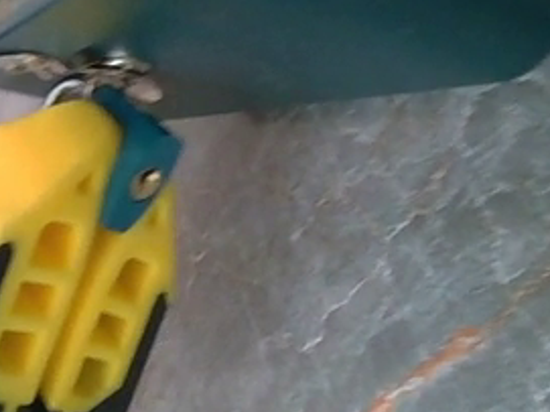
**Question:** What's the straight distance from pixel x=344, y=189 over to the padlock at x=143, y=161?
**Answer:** 6.7 centimeters

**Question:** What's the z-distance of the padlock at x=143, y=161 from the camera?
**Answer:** 16.5 centimeters

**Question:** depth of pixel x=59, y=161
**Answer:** 15.9 centimeters

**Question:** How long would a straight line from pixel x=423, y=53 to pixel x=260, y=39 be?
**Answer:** 3.0 centimeters

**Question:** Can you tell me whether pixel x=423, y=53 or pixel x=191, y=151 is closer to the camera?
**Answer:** Pixel x=423, y=53

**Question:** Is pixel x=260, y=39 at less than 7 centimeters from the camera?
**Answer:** No

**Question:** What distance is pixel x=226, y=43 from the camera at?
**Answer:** 15.2 centimeters

